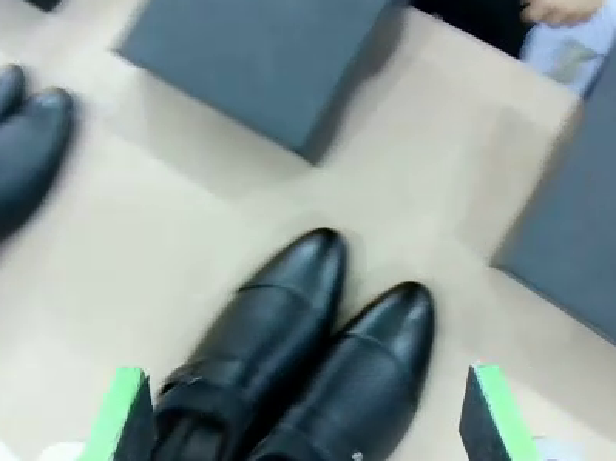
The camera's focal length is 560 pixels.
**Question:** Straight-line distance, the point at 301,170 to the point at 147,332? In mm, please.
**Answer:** about 197 mm

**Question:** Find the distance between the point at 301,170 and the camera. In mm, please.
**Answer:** about 498 mm

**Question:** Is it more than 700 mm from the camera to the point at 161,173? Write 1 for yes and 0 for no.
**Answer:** 0

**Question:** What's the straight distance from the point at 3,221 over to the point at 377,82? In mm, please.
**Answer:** about 382 mm

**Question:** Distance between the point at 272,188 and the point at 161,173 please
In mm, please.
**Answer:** about 108 mm

